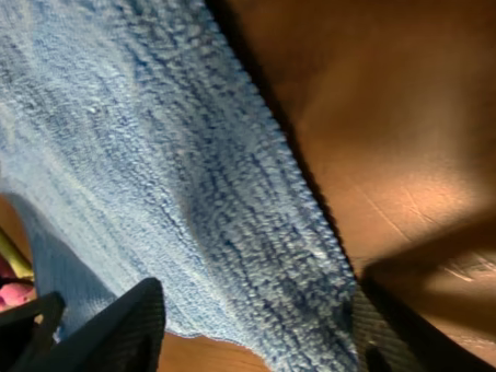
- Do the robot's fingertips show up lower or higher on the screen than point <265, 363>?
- Higher
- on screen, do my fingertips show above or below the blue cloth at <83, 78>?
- Below
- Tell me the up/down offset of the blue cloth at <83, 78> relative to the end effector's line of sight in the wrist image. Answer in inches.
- Up: 2.0 in
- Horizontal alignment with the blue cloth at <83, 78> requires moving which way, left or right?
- Left
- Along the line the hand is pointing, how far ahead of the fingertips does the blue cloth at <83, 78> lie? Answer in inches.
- 1.7 in
